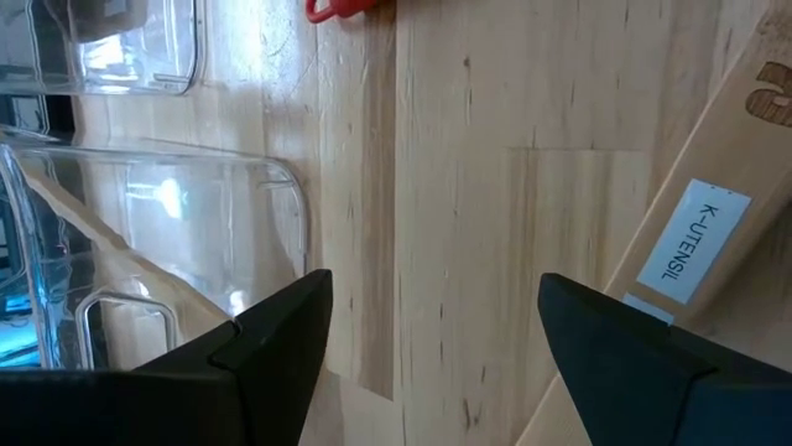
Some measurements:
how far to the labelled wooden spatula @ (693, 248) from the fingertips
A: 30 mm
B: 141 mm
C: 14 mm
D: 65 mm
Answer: D
